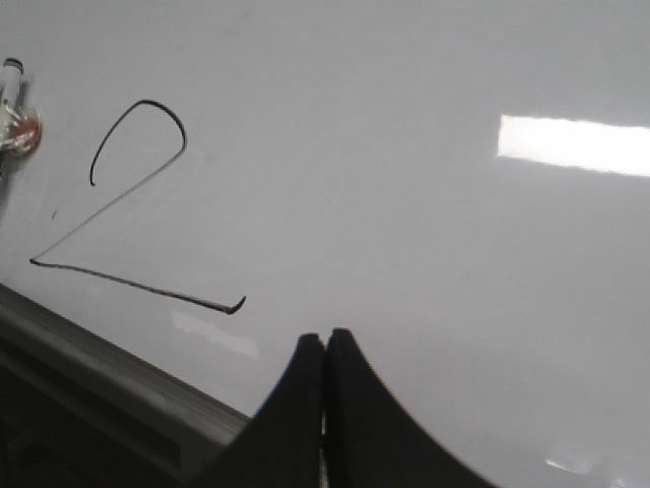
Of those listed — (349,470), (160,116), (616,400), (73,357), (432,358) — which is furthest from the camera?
(160,116)

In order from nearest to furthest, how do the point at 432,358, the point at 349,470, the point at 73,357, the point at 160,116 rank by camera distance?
the point at 349,470 → the point at 432,358 → the point at 73,357 → the point at 160,116

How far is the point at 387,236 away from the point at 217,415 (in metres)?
0.13

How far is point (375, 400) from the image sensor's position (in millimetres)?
83

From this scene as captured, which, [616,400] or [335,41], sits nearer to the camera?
[616,400]

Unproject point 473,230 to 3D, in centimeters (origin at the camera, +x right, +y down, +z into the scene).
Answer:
(7.3, -0.2, 25.1)

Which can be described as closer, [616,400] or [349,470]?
[349,470]

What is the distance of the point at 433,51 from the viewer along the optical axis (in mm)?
292

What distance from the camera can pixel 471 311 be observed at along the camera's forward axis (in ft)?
0.79

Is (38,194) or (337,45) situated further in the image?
(38,194)

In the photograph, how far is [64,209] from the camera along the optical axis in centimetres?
36.7

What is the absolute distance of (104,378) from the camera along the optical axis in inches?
11.50

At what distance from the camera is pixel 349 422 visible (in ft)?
0.25

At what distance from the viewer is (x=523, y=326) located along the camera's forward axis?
229 mm

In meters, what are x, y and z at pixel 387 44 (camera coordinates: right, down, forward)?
(0.036, -0.116, 0.306)

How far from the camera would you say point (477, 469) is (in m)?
0.22

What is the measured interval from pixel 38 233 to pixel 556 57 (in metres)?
0.36

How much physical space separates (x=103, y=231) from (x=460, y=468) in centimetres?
33.2

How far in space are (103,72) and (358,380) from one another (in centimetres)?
39.3

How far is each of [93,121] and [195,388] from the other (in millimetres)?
230

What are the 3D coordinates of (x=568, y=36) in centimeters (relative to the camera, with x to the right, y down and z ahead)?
(12.6, -10.4, 26.4)

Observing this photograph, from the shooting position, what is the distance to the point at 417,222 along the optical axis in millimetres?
263

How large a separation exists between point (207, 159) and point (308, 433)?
282mm
